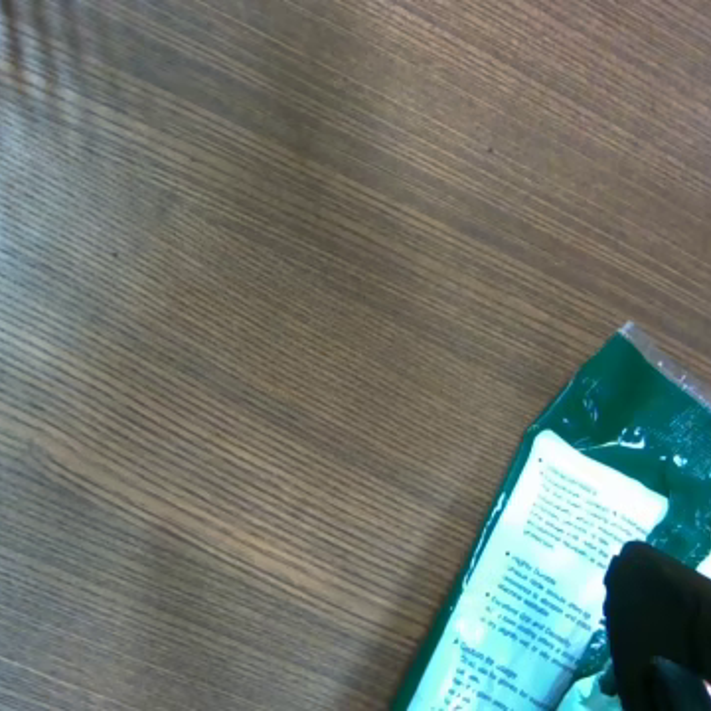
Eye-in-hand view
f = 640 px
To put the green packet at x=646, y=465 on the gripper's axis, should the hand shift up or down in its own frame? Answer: Down
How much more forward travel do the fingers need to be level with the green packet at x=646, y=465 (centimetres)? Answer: 11.8 cm
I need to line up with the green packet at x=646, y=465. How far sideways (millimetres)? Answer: Right 134 mm
